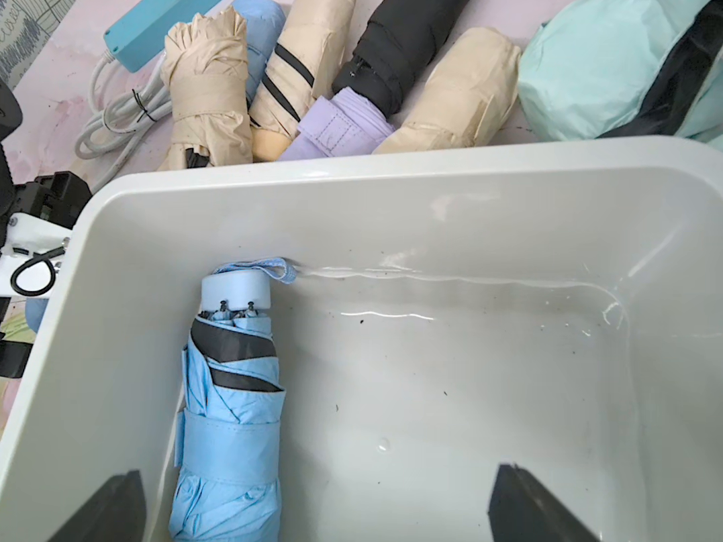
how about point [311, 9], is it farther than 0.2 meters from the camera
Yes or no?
yes
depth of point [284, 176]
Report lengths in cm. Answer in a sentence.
Point [284, 176] lies at roughly 20.3 centimeters from the camera.
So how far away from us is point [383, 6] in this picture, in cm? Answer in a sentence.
Along the camera's viewing axis, point [383, 6] is 36.5 centimeters out.
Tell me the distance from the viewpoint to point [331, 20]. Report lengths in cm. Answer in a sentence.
Point [331, 20] sits 36.9 centimeters from the camera.
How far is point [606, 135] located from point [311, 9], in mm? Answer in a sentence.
The segment joining point [606, 135] and point [311, 9] has a length of 253 millimeters.
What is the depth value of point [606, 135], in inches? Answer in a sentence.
Point [606, 135] has a depth from the camera of 10.6 inches.
